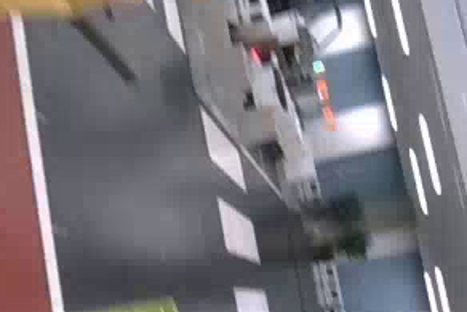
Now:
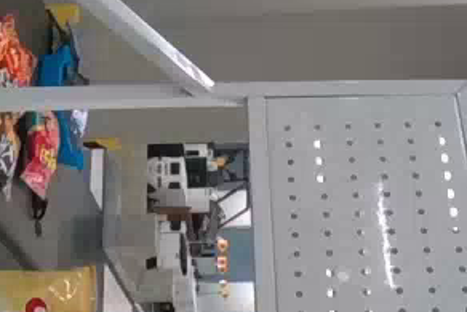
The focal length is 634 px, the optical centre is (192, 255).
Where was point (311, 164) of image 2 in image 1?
out of view
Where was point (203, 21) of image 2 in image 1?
out of view
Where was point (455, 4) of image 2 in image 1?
out of view
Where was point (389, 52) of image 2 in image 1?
out of view
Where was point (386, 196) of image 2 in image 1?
out of view
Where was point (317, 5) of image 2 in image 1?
out of view
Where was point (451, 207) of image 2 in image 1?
out of view
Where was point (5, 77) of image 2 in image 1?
out of view
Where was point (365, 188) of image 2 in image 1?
out of view
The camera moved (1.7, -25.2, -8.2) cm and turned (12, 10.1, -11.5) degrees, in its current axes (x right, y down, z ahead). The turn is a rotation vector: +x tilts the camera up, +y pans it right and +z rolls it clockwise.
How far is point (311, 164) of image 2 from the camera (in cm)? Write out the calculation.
Same point in image 1: out of view, so can't triangulate
Depth by eye: about 51.0 cm
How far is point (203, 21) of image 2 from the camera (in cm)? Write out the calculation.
Same point in image 1: out of view, so can't triangulate
Depth by eye: about 197.6 cm
